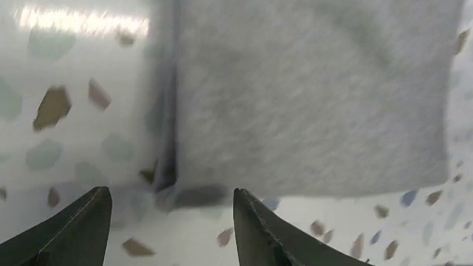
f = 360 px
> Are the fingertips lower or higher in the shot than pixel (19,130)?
lower
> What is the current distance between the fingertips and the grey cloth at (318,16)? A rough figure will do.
0.12 m
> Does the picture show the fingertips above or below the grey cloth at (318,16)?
below
